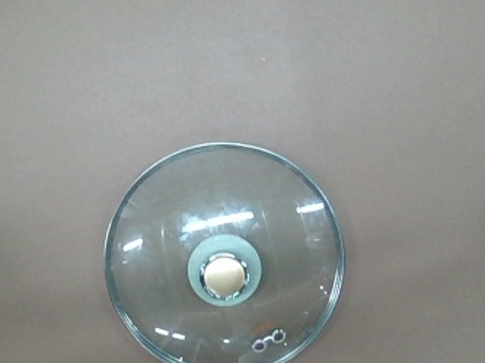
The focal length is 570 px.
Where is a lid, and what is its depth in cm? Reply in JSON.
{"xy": [226, 250], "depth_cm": 52.4}
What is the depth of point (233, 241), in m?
0.535
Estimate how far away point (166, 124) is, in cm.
54.9
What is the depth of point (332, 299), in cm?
56.6
